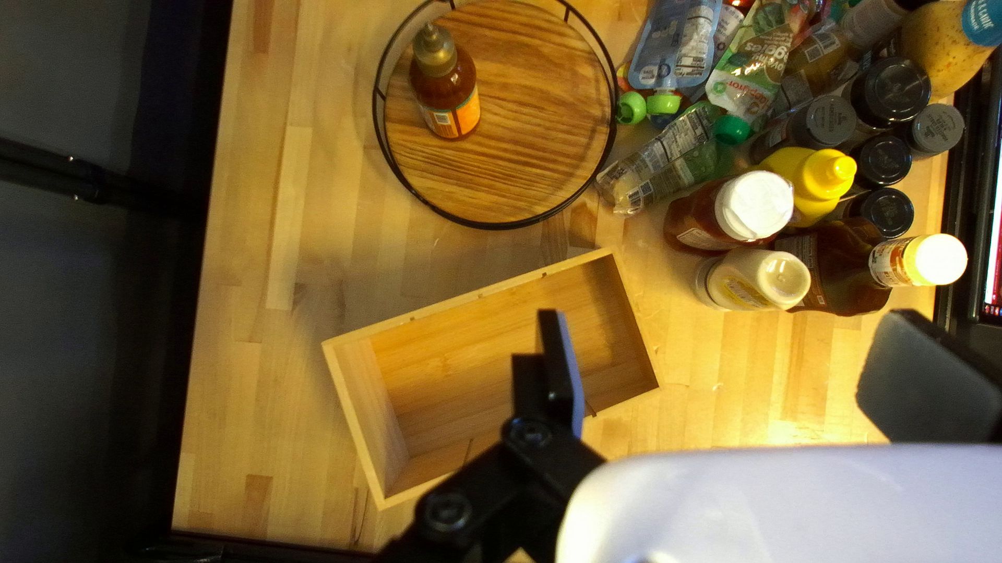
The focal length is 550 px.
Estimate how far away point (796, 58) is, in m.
0.545
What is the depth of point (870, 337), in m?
0.565
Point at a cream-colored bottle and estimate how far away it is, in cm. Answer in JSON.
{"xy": [753, 280], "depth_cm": 43.9}
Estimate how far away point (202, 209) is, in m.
0.808
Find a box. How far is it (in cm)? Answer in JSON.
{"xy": [422, 364], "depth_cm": 56.2}
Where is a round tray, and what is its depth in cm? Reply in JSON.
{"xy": [499, 179], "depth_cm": 55.1}
